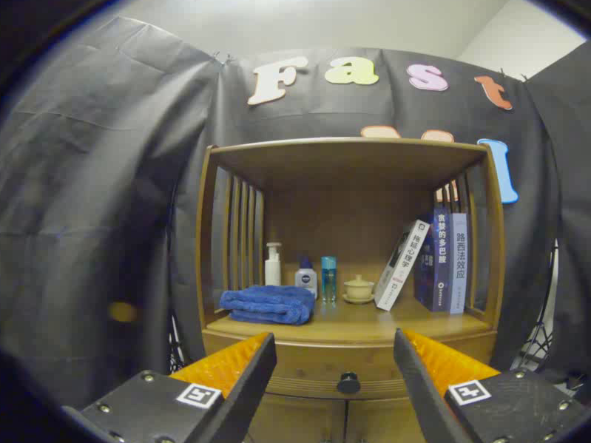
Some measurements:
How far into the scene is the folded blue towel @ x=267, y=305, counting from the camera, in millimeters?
432 millimeters.

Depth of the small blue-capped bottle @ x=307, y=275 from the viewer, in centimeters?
65.0 centimeters.

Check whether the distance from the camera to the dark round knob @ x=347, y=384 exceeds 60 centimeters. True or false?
False.

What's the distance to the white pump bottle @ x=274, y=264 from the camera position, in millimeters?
667 millimeters.

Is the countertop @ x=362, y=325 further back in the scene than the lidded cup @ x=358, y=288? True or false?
False.

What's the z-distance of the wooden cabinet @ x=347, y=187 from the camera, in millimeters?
707 millimeters.

